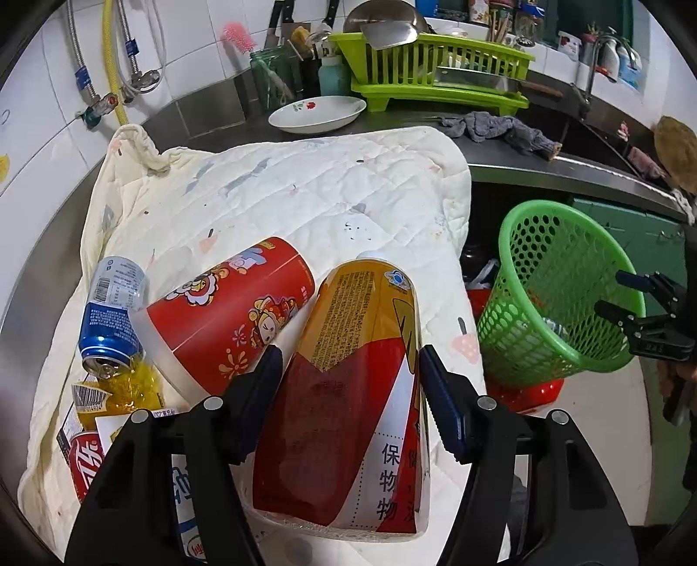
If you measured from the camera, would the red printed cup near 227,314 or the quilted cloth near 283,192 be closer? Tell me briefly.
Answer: It's the red printed cup.
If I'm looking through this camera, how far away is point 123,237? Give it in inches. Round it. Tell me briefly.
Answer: 12in from the camera.
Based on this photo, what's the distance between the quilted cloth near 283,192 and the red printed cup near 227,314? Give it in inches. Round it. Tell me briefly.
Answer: The distance is about 8in.
